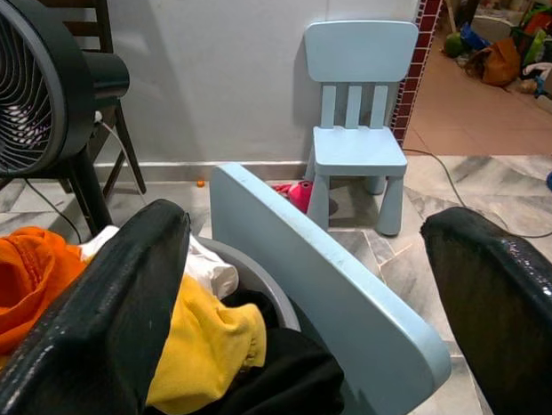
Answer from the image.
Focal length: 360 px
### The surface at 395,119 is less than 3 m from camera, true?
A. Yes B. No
A.

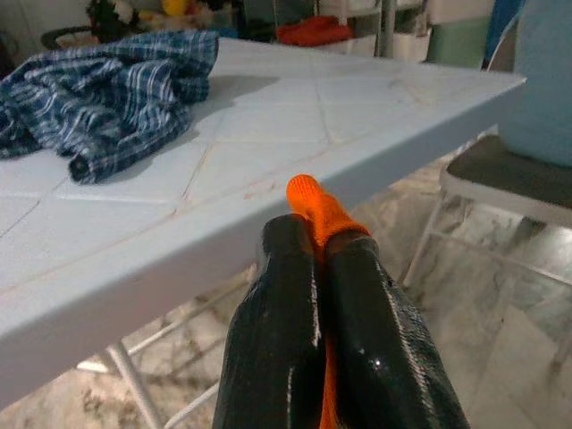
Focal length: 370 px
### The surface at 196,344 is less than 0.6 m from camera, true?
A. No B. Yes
A.

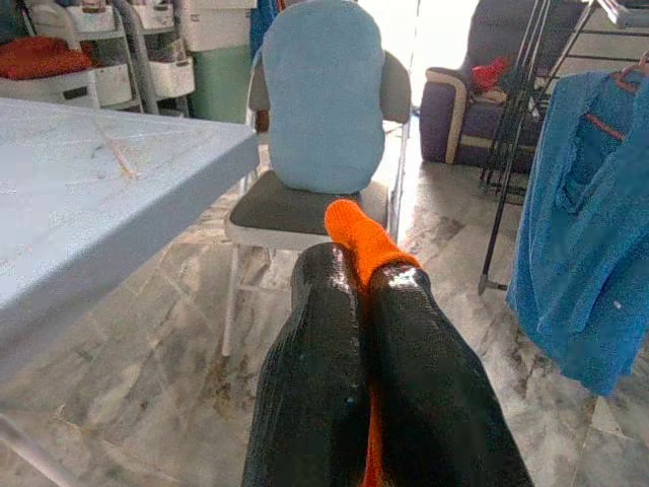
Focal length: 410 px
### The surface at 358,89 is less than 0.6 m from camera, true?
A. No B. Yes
A.

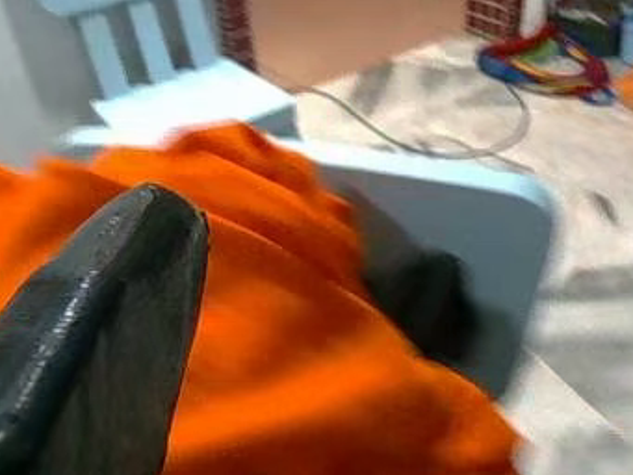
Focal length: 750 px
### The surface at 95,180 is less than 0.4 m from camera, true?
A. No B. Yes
B.

